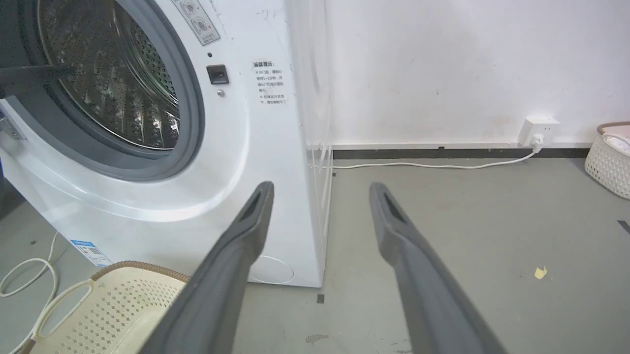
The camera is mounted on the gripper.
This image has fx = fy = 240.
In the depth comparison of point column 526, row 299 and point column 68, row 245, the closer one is point column 526, row 299.
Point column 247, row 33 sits 23.7 cm from the camera.
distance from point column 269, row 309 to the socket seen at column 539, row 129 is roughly 98.7 cm
